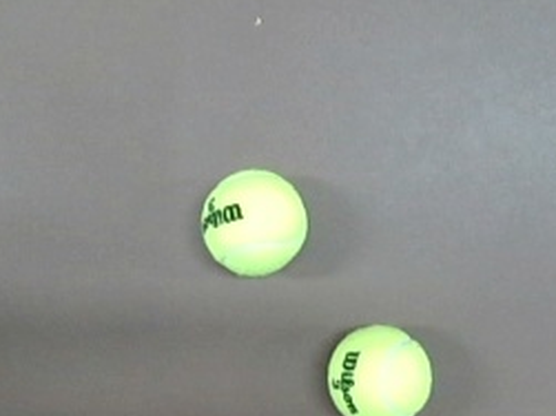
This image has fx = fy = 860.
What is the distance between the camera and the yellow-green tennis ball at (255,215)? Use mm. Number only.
527
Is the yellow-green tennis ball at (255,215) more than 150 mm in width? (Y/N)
N
